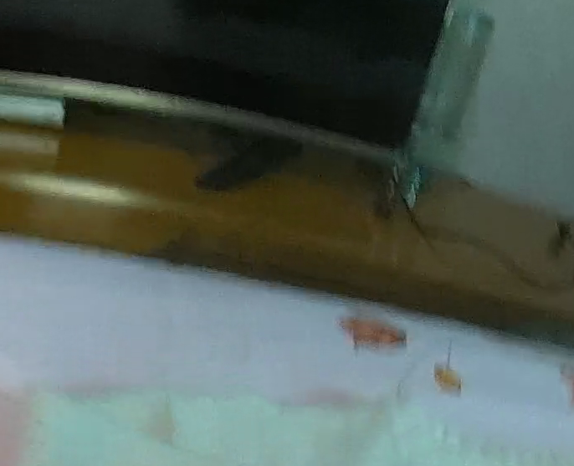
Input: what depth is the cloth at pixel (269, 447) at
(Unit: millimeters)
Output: 195
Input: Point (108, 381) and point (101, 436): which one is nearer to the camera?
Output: point (101, 436)
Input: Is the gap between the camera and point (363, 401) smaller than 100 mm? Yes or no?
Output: no
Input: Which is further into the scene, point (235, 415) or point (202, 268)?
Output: point (202, 268)
